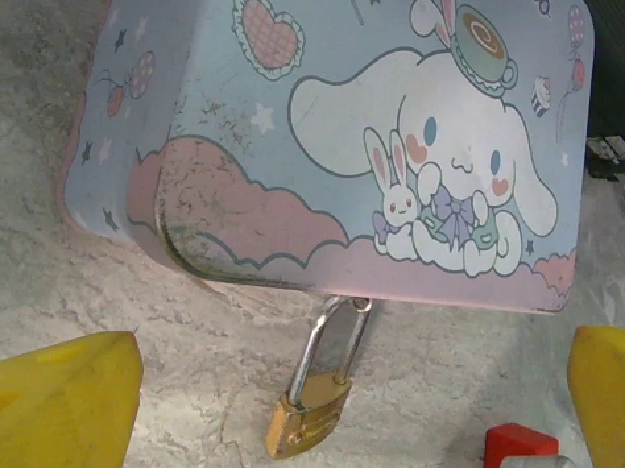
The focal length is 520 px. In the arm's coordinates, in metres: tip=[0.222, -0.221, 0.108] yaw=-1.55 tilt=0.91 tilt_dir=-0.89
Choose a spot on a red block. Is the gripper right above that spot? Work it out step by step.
Red block: pixel (509, 439)
Spot straight below the gripper: (133, 289)
Offset right in the picture ≈ 0.205 m
Offset up in the picture ≈ -0.107 m
Picture right, in the arm's axes = (cos(yaw), sin(yaw)) = (cos(-1.55), sin(-1.55)) = (0.021, -1.000)
Picture up, in the arm's axes = (-sin(yaw), cos(yaw)) = (1.000, 0.021)
Move = offset right × picture right + offset up × picture up = 0.205 × (0.021, -1.000) + (-0.107) × (1.000, 0.021) = (-0.103, -0.207) m
New position = tip + move = (0.222, -0.221) + (-0.103, -0.207) = (0.119, -0.428) m
Length of the move = √((-0.103)² + (-0.207)²) = 0.231 m
Lined up (within 0.02 m)? 0.231 ≥ 0.02, so no
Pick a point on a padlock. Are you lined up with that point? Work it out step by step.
Padlock: pixel (306, 415)
Spot straight below the gripper: (133, 289)
Offset right in the picture ≈ 0.052 m
Offset up in the picture ≈ -0.047 m
Picture right, in the arm's axes = (cos(yaw), sin(yaw)) = (cos(-1.55), sin(-1.55)) = (0.021, -1.000)
Picture up, in the arm's axes = (-sin(yaw), cos(yaw)) = (1.000, 0.021)
Move = offset right × picture right + offset up × picture up = 0.052 × (0.021, -1.000) + (-0.047) × (1.000, 0.021) = (-0.046, -0.053) m
New position = tip + move = (0.222, -0.221) + (-0.046, -0.053) = (0.176, -0.274) m
Length of the move = √((-0.046)² + (-0.053)²) = 0.070 m
Lined up (within 0.02 m)? 0.070 ≥ 0.02, so no
